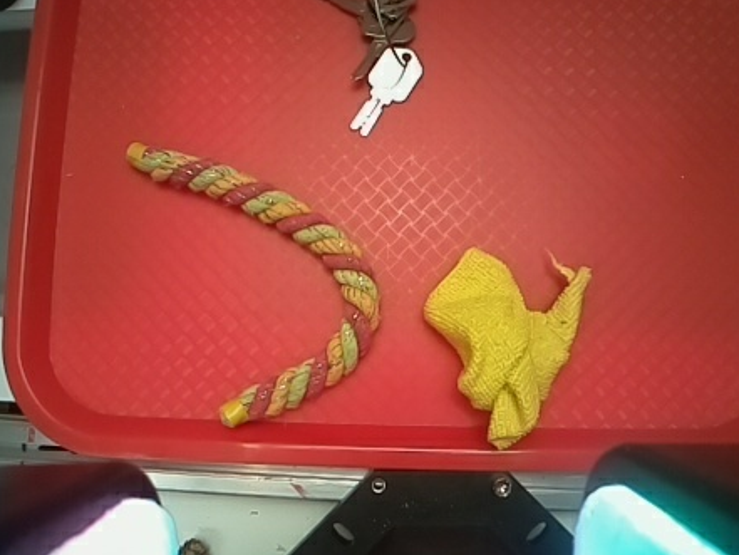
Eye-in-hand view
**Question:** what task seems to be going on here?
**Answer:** maybe picking items from a tray

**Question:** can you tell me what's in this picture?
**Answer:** a robot's gripper is over a red tray holding a twisted multicoloured rope, a crumpled yellow cloth and a bunch of keys.

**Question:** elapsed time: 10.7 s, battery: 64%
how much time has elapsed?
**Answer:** 10.7 seconds

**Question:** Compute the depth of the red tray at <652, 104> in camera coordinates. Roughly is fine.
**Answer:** It's about 30 centimetres away.

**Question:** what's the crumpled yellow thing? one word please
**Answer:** cloth

